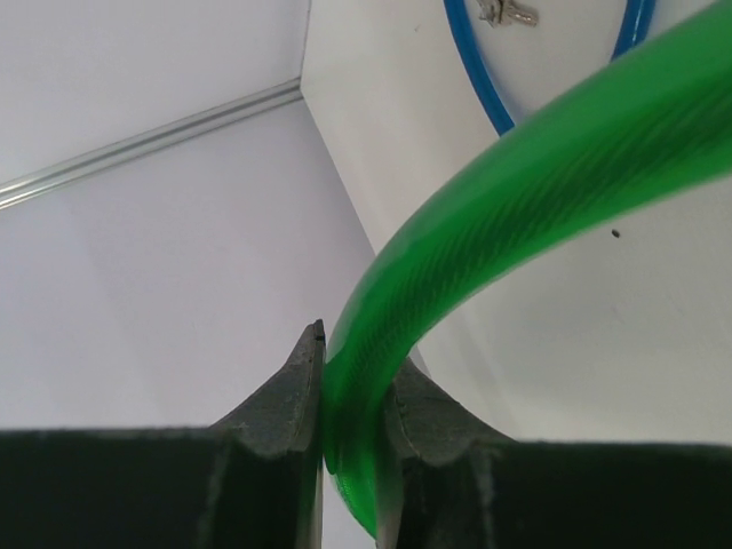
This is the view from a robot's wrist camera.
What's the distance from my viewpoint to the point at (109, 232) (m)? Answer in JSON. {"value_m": 0.822}
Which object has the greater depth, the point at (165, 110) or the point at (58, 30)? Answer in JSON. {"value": "point at (165, 110)"}
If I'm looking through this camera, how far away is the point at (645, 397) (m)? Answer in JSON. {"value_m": 0.341}
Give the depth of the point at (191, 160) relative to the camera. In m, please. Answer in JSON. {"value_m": 0.860}
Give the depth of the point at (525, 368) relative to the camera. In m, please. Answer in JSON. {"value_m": 0.497}
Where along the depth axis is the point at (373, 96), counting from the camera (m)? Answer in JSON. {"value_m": 0.561}
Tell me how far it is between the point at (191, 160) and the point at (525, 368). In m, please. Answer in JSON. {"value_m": 0.661}
